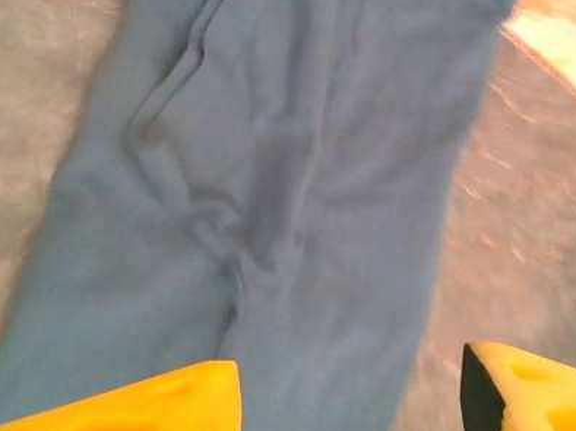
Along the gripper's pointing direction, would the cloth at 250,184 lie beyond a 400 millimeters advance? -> No
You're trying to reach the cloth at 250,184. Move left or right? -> Left
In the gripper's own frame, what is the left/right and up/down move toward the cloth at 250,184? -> Left by 49 millimeters / down by 61 millimeters
